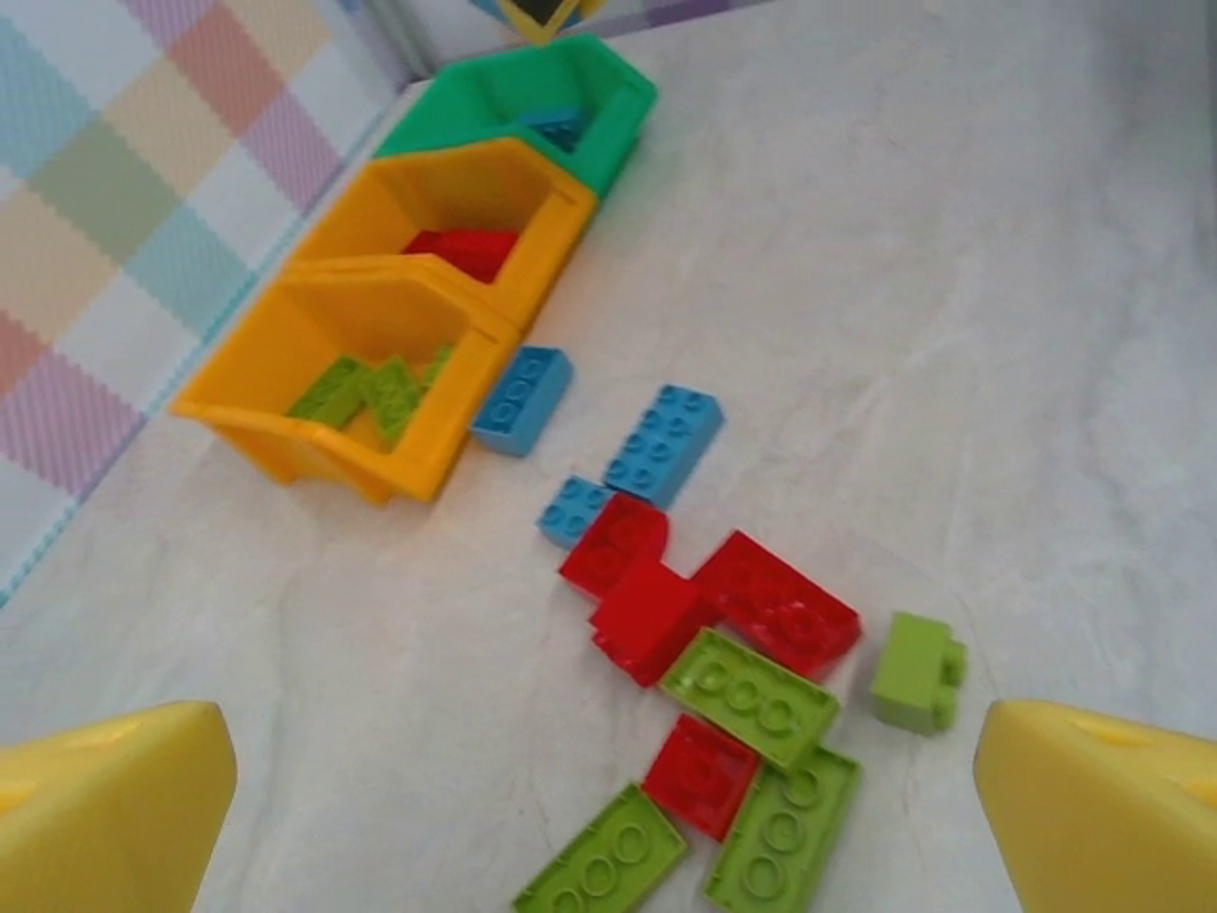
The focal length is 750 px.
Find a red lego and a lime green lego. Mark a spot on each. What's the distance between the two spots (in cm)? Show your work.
Red lego: pixel (801, 626), depth ≈ 28.6 cm
Lime green lego: pixel (753, 699), depth ≈ 28.1 cm
Difference in the image plane ≈ 3.3 cm
Depth difference = 28.6 − 28.1 = 0.5 cm
Distance = √(difference in the image plane² + depth difference²) = √(3.3² + 0.5²) = 3.3 cm
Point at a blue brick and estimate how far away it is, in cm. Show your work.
Position in the image: (656, 457)
Edges: (638, 427), (695, 464)
Apparent size = √((695 − 638)² + (464 − 427)²) = 68 px
Physical size ≈ 3.4 cm
Depth = focal length × physical size ÷ apparent size = 750 × 3.4 ÷ 68 = 37.5 cm
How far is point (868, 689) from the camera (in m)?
0.280
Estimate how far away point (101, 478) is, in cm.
61.6
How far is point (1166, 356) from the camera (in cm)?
31.2
